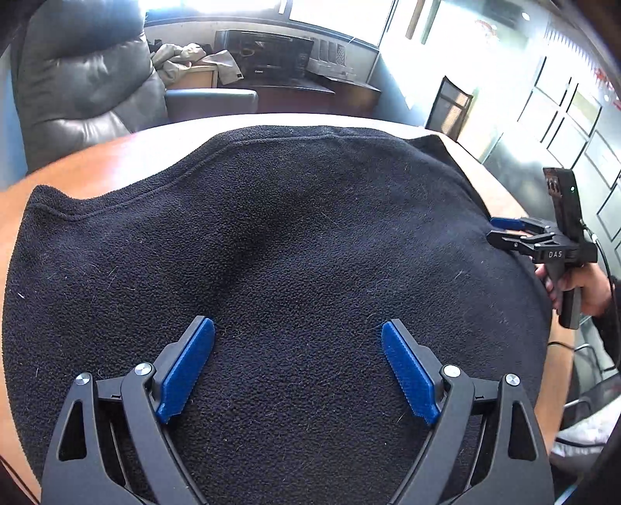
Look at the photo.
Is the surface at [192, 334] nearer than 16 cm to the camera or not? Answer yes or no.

yes

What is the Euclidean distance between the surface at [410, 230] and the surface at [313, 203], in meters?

0.090

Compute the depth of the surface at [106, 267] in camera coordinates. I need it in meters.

0.122

